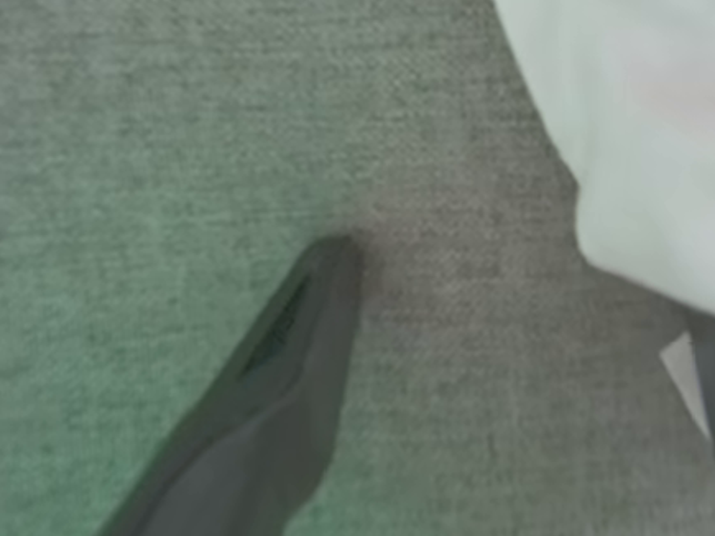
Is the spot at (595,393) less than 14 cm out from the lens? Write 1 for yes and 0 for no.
1

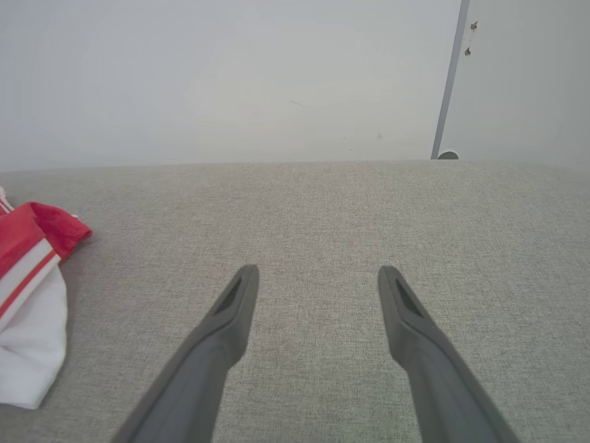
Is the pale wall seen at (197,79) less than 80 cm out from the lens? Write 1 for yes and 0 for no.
1

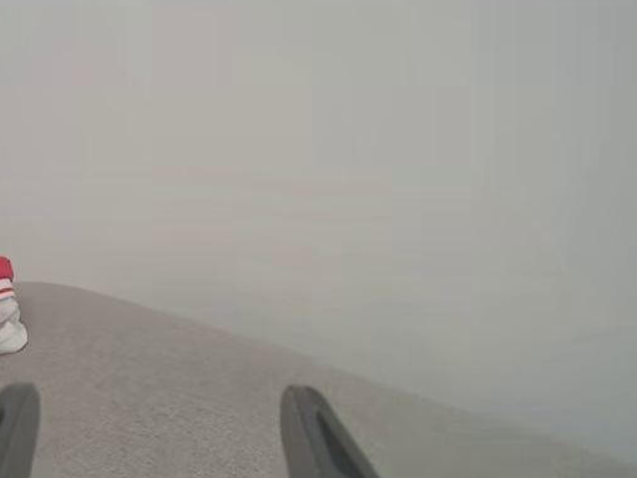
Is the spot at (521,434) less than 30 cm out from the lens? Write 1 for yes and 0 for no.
0

